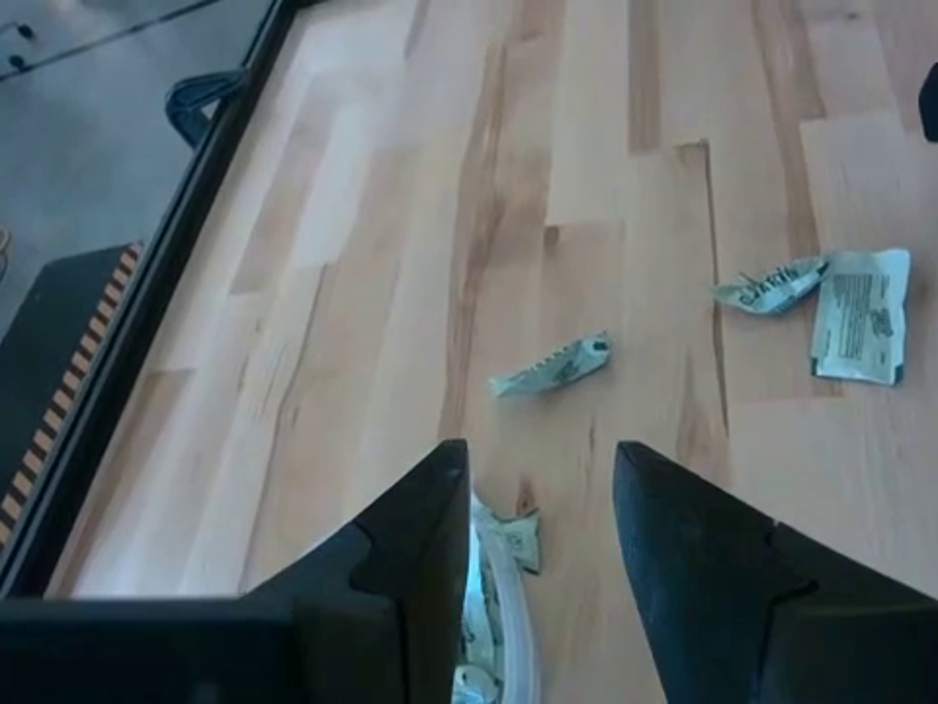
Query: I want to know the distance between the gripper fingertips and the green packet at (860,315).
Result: It measures 205mm.
